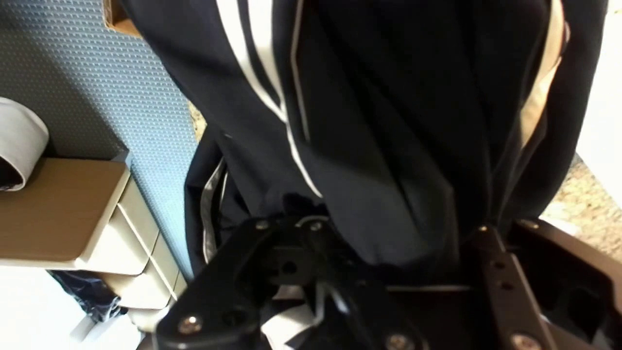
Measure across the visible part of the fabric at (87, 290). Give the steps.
True span ≈ 25.5 cm
Edge pixels: (76, 302), (100, 278)
Span in pixels = √((100 − 76)² + (302 − 278)²) = 34 px
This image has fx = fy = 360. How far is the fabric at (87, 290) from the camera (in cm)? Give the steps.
Distance from the camera = focal length × true span / span in pixels = 360 × 25.5 / 34 = 270.0 cm
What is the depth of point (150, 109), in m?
1.911
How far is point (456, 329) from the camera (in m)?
0.083
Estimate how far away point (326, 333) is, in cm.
8.3
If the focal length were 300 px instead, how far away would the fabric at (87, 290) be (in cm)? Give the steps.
Distance from the camera = focal length × true span / span in pixels = 300 × 25.5 / 34 = 225.0 cm
